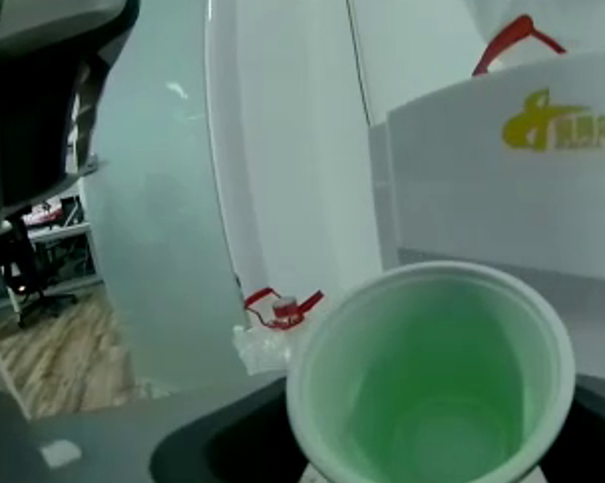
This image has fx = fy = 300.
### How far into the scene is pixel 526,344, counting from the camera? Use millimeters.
Around 78 millimeters.

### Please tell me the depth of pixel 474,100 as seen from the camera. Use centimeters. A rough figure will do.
Around 13 centimeters.

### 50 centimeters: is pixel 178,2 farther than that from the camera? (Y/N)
Y.

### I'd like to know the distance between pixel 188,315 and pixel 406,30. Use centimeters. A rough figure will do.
Around 105 centimeters.

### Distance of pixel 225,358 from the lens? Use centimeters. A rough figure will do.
Around 105 centimeters.

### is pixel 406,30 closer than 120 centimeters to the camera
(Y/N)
Y.

